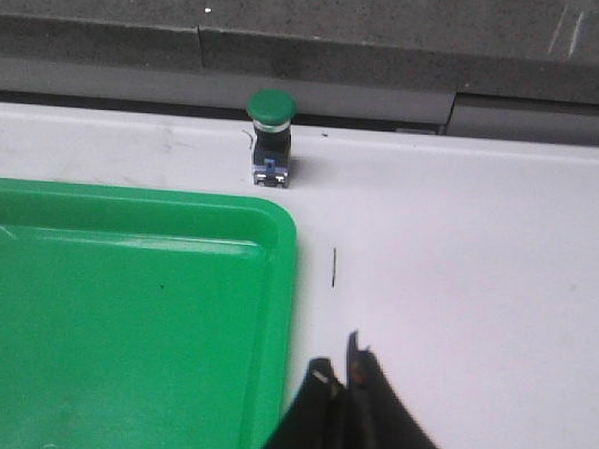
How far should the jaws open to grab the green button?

Around 37 millimetres

